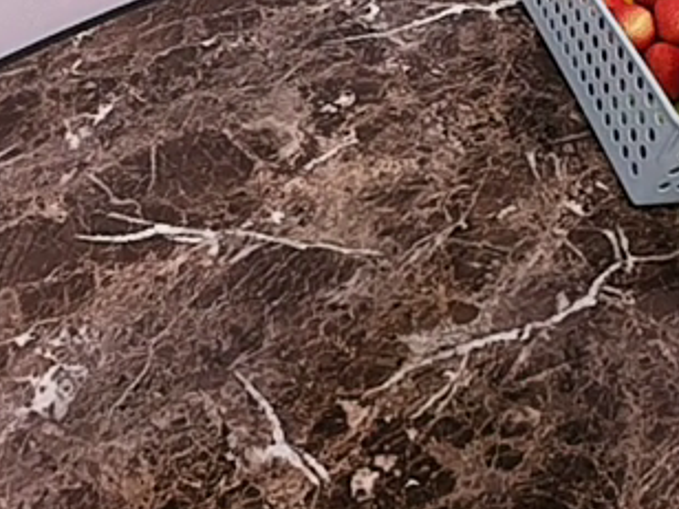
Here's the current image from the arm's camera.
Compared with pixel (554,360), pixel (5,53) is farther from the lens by 5.0 inches.
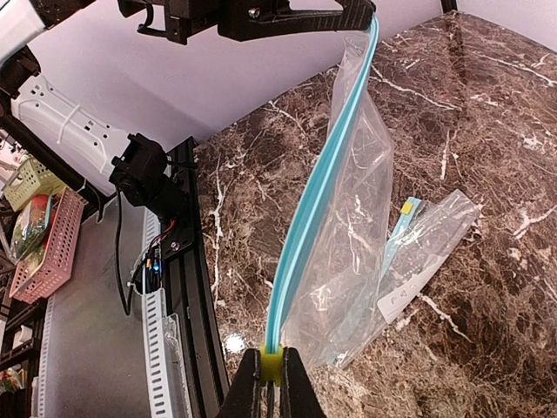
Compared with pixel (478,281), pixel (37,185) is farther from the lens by 15.4 inches.
